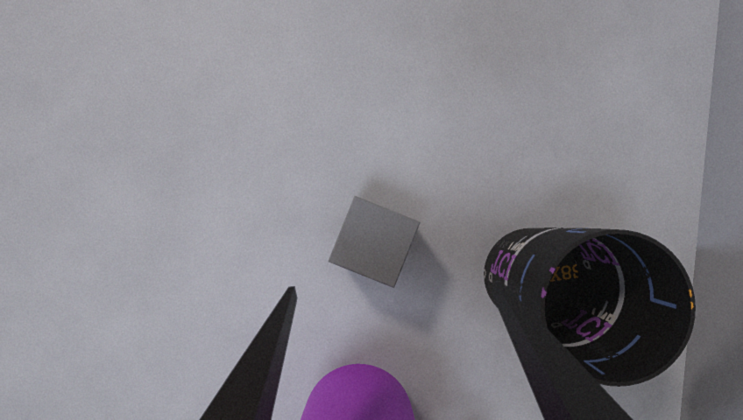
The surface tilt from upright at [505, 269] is 2°.
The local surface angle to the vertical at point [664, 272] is 1°.
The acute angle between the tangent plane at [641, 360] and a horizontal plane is 89°.
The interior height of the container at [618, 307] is 7.5 centimetres.
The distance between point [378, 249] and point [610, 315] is 14.6 centimetres.
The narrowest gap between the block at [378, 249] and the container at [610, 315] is 5.9 centimetres.
